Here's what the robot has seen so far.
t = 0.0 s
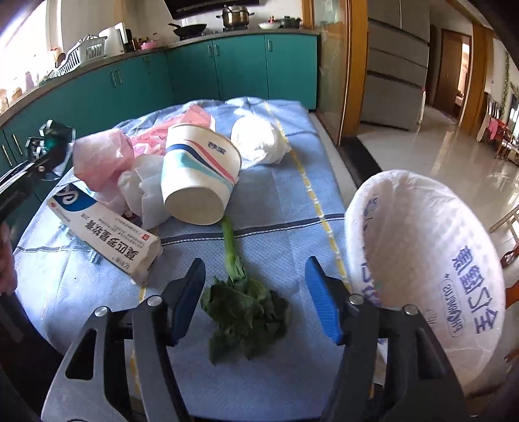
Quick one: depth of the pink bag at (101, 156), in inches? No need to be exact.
The depth is 5 inches.

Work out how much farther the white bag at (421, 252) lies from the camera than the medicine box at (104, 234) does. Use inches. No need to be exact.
The gap is 5 inches.

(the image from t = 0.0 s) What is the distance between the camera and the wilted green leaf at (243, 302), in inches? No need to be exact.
It's roughly 4 inches from the lens.

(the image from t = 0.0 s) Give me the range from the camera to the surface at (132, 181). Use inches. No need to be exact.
6 inches, roughly.

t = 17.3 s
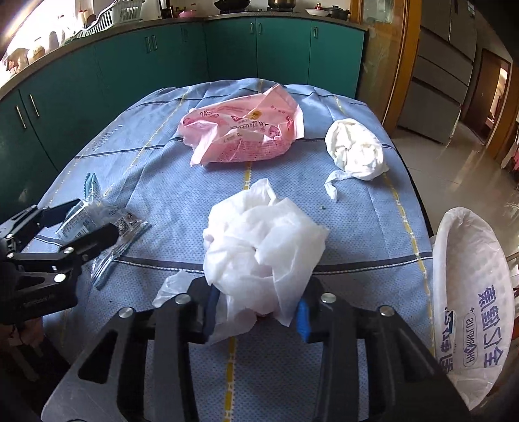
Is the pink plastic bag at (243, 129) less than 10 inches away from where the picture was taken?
yes

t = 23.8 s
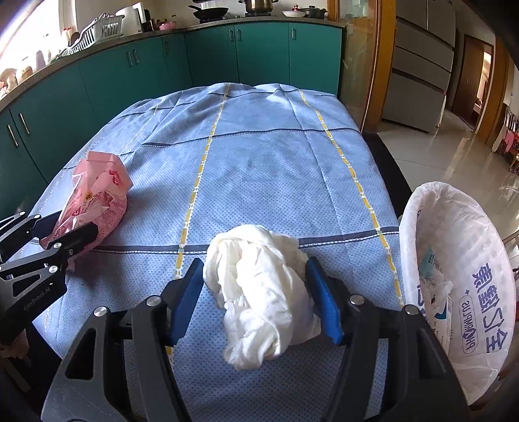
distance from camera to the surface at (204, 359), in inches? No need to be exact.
That's 4 inches.

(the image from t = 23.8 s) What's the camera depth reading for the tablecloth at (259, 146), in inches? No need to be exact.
Maybe 9 inches.

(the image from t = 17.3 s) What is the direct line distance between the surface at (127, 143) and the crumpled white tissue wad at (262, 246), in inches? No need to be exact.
roughly 12 inches

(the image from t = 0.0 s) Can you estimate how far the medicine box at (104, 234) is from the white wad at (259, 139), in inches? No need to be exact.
7 inches

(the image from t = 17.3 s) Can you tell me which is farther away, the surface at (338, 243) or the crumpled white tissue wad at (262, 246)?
The surface at (338, 243) is further.

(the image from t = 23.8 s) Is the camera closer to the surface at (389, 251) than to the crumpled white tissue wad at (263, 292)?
no

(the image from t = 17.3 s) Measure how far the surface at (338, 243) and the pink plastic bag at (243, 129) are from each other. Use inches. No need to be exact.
5 inches

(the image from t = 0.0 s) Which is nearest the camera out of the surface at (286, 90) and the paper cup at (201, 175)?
The paper cup at (201, 175) is nearer.

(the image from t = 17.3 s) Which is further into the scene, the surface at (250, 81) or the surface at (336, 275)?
That would be the surface at (250, 81).

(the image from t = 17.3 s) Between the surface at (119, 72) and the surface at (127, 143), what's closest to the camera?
It's the surface at (127, 143).

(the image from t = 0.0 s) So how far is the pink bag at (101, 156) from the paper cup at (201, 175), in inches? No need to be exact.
I'd say 4 inches.

